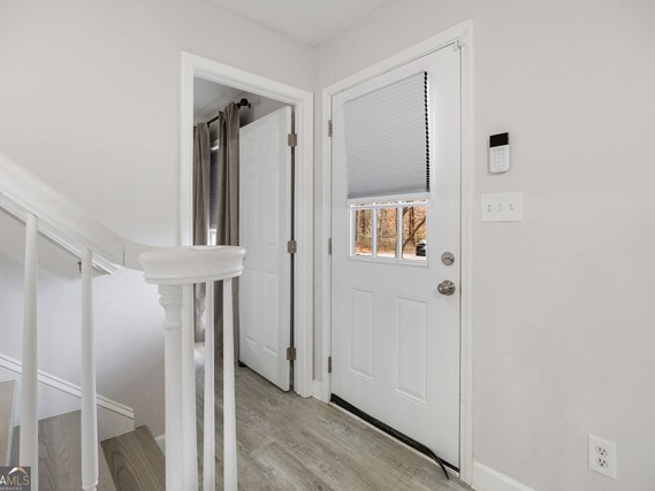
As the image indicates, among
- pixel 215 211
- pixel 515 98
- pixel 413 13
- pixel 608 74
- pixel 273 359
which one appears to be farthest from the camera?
pixel 215 211

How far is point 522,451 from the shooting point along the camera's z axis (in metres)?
1.50

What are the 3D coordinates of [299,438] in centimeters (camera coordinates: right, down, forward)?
(-15, 107, 201)

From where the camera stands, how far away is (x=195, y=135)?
383 cm

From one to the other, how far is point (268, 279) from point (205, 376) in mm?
1989

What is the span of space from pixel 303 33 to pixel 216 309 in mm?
2270

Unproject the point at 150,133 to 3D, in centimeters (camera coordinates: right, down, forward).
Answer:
(-88, -56, 179)

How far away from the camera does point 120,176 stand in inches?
67.3

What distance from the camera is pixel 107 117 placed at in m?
1.68

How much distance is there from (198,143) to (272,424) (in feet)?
9.54

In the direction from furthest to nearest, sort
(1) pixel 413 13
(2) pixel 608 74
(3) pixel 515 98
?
(1) pixel 413 13 > (3) pixel 515 98 > (2) pixel 608 74

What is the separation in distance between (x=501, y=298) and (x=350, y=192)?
104cm

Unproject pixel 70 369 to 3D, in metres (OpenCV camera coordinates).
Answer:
(-1.12, 0.54, 1.57)

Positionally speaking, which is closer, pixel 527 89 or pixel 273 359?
pixel 527 89

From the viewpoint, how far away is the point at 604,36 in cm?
128

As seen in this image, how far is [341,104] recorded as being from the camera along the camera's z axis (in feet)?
7.47

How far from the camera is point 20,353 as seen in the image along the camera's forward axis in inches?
57.0

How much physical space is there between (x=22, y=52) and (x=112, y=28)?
388 mm

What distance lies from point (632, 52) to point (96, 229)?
168 cm

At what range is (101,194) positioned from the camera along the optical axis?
1660mm

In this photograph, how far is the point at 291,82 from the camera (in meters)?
2.37

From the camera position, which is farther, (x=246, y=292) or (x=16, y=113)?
(x=246, y=292)
